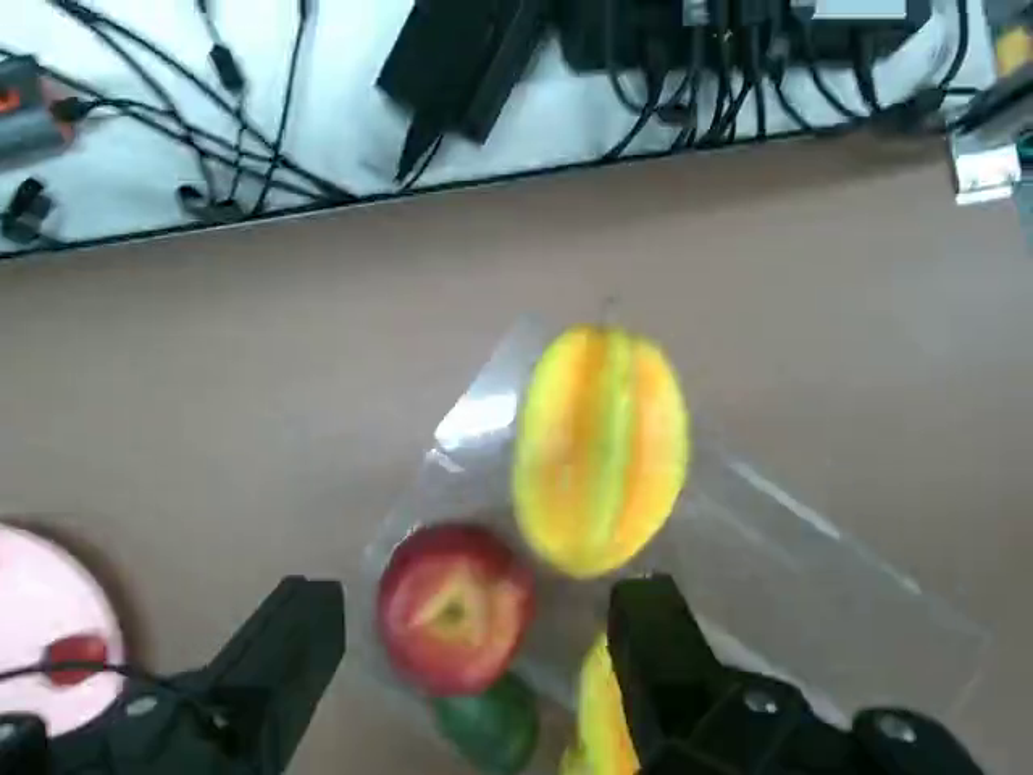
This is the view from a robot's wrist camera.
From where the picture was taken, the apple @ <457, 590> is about 11.1 in away.
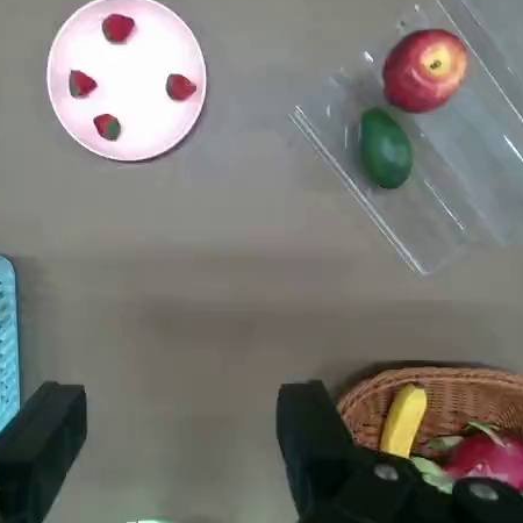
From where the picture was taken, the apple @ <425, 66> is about 16.8 in away.
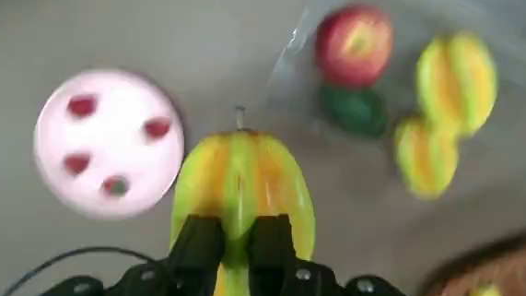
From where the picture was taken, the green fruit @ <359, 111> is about 16.3 in away.
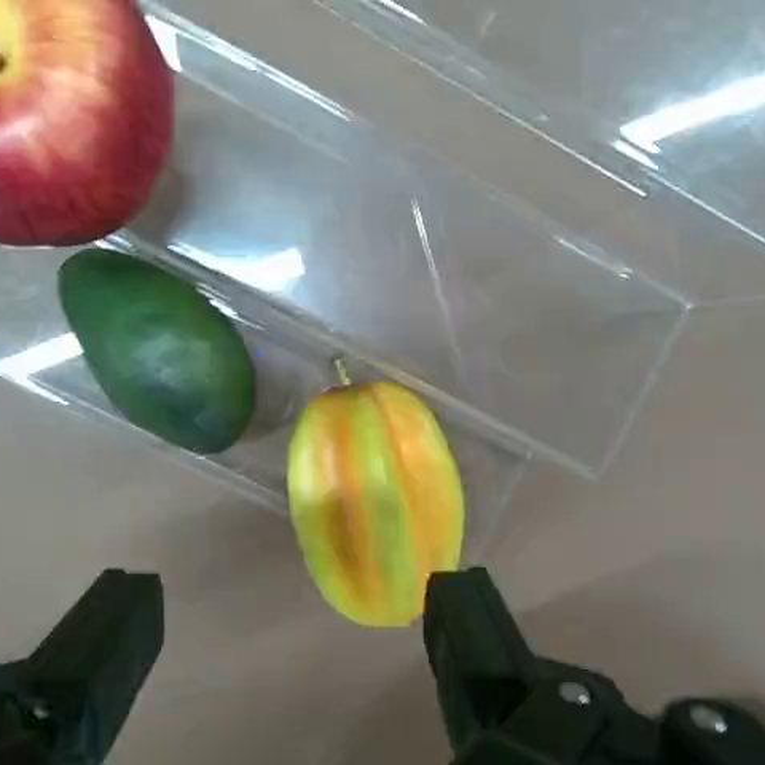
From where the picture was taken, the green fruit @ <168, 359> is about 9.0 in away.
